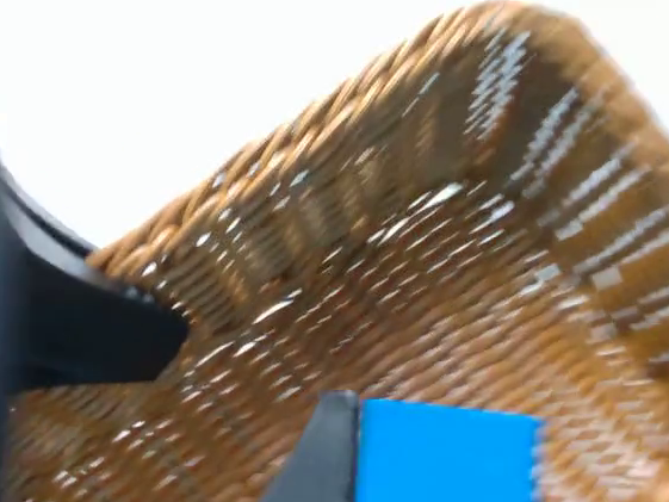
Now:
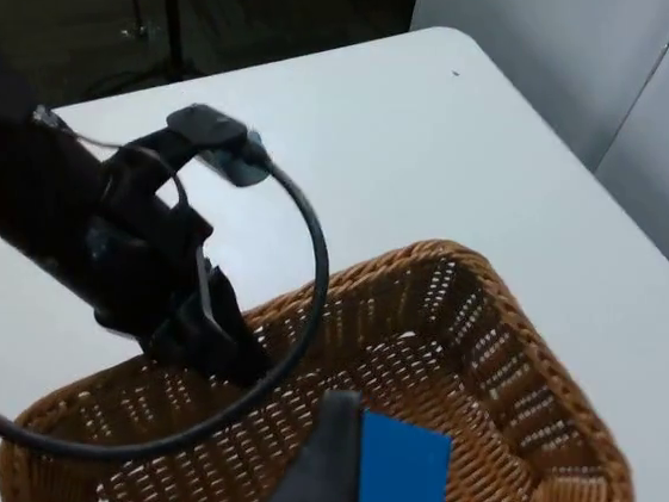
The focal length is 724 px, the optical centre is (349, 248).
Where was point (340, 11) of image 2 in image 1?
out of view
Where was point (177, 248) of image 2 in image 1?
moved
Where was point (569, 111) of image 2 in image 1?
out of view
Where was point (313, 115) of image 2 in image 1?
out of view
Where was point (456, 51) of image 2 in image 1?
out of view
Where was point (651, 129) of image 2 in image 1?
out of view
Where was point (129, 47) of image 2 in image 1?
out of view
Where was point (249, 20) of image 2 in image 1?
out of view
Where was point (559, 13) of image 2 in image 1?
out of view
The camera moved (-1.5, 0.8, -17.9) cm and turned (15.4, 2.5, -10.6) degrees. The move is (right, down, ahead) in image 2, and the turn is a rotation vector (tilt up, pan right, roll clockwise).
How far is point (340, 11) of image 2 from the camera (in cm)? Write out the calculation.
In image 1: out of view, so can't triangulate
Estimated depth ≈ 211.2 cm
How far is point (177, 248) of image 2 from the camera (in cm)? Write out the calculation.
In image 1: it moved, so can't triangulate
Estimated depth ≈ 33.4 cm
